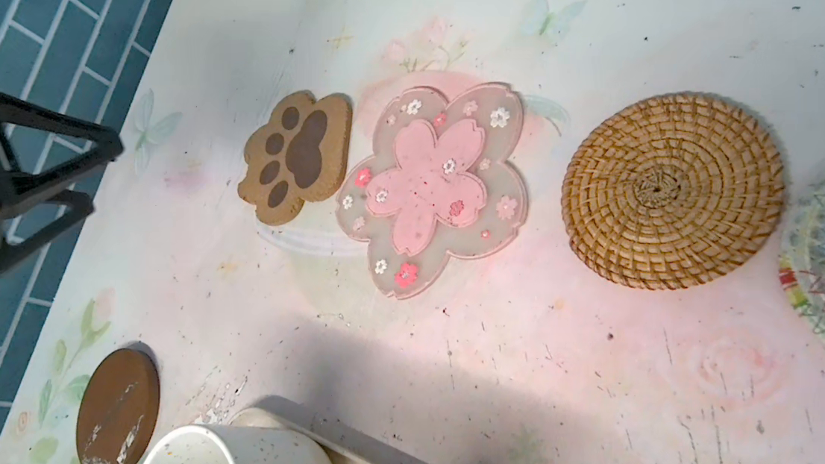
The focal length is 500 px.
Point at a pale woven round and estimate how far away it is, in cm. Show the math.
Pixel: (671, 198)
Endpoints: (673, 95), (673, 288)
Size in pixels = 288 - 95 = 193 px
Real size ≈ 10.6 cm
Distance = focal length · real size / size in pixels = 500 · 10.6 / 193 = 27.5 cm
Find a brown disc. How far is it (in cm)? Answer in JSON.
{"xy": [119, 406], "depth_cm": 46.4}
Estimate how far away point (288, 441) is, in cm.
30.5
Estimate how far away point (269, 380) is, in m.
0.393
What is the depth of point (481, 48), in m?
0.375
